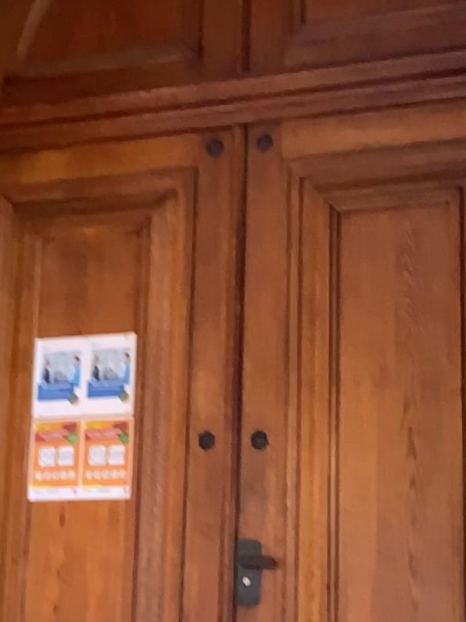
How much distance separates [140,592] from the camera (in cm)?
437

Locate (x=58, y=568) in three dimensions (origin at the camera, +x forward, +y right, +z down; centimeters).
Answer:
(450, -62, 93)

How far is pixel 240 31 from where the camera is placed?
4677 mm

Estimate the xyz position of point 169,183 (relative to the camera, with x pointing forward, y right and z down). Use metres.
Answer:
(4.67, -0.23, -0.47)

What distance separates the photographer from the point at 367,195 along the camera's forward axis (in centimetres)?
433

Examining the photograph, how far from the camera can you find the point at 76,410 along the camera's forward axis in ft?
15.1

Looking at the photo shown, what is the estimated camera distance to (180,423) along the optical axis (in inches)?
175

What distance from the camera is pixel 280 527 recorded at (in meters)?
4.21

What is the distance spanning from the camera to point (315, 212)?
14.4 ft

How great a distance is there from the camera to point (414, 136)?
4300 millimetres

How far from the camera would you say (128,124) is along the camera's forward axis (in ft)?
15.5
